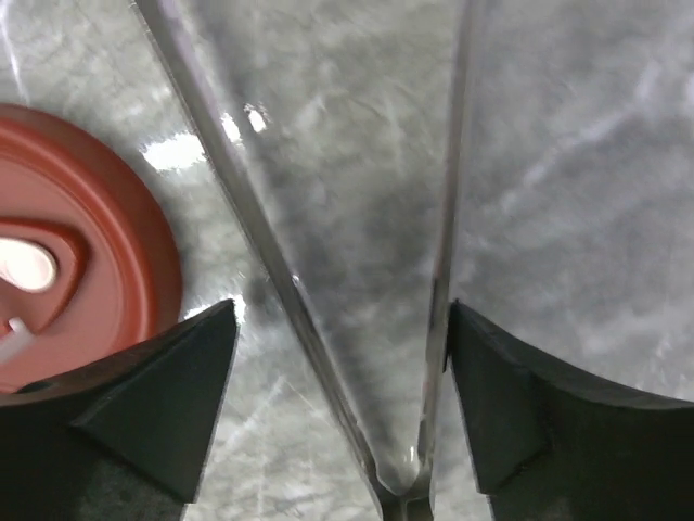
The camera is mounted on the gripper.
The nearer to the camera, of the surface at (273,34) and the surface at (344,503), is the surface at (273,34).
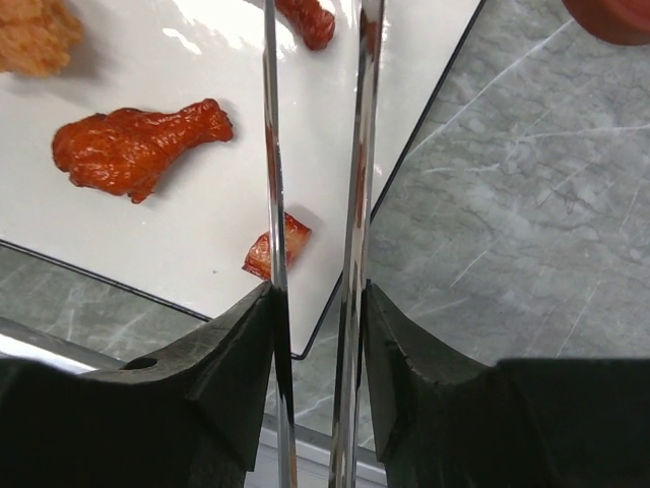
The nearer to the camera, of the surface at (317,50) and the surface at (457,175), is the surface at (317,50).
